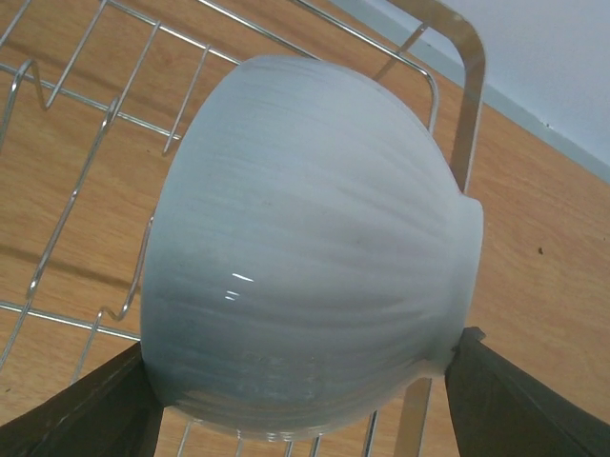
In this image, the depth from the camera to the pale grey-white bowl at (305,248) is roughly 2.7 in.
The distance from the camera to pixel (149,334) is 2.9 in.
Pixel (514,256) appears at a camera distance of 12.6 in.
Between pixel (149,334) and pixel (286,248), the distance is 1.3 in.
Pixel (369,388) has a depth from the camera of 3.2 in.
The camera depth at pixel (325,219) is 2.8 in.
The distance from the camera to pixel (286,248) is 2.7 in.
